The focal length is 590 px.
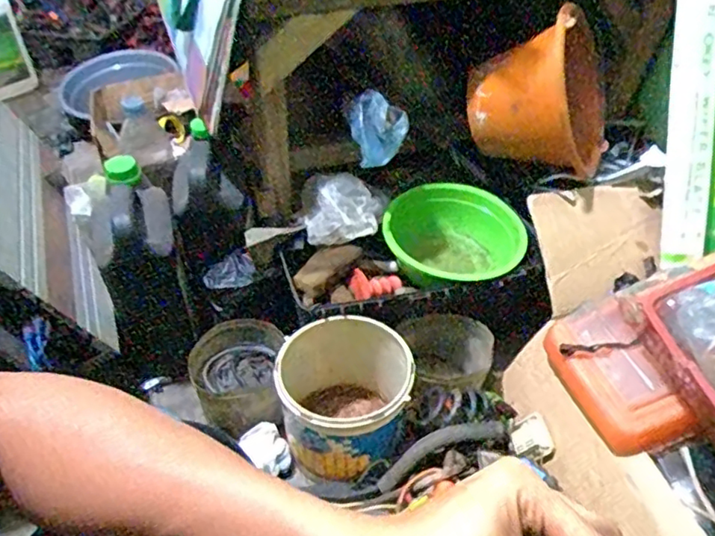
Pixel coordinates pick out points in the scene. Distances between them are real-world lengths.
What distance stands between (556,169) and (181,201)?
0.604m

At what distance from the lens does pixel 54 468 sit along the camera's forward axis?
0.295m

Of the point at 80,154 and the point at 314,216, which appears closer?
the point at 314,216

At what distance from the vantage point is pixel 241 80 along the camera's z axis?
32.46 inches

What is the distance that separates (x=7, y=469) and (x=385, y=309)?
619 mm

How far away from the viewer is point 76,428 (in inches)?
12.08

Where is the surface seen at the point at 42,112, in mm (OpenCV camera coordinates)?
(-912, -452, 1704)

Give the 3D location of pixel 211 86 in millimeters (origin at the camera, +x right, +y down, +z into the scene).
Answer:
(-206, -256, 830)

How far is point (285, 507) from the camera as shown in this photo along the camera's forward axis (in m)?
0.280

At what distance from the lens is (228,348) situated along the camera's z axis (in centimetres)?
92.8

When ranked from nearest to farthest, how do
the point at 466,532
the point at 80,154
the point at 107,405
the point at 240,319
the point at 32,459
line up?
the point at 466,532 < the point at 32,459 < the point at 107,405 < the point at 240,319 < the point at 80,154

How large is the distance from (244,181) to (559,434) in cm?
60.3

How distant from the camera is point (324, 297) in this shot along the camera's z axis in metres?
0.884

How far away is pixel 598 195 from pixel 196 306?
0.649 metres

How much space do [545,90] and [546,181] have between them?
17.7cm

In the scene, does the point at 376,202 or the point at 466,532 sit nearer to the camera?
the point at 466,532

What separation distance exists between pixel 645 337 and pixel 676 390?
0.254ft

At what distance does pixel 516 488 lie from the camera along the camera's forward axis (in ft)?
0.863

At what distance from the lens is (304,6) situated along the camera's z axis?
78.1cm

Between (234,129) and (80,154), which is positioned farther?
(80,154)

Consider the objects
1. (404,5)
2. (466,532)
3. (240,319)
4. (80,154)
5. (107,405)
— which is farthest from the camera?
(80,154)

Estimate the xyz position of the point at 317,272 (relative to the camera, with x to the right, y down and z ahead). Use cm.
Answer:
(-6.1, 0.6, 88.3)

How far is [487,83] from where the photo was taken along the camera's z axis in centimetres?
89.1
